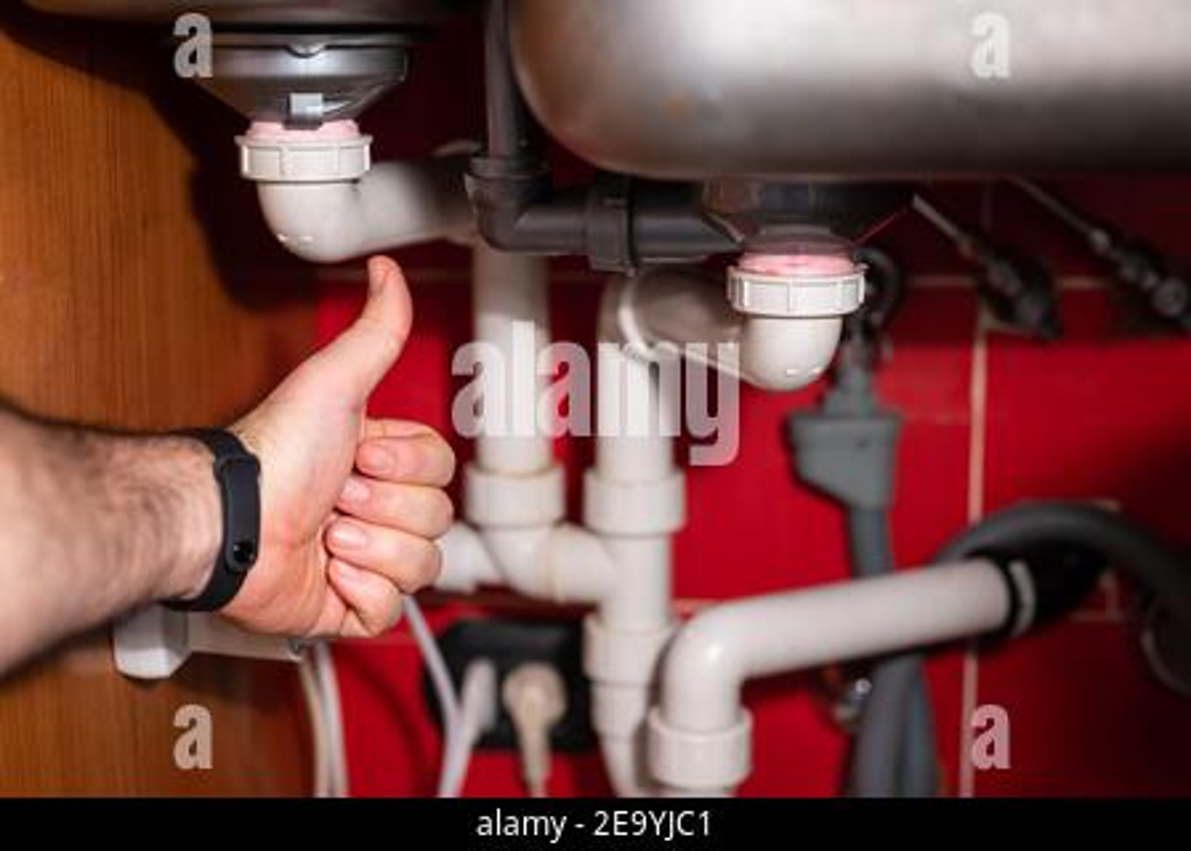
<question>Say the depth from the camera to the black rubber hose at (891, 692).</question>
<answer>~1.40m</answer>
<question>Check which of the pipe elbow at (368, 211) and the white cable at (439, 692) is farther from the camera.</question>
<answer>The white cable</answer>
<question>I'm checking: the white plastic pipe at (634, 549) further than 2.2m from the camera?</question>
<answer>No</answer>
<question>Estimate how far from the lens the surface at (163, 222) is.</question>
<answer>~1.27m</answer>
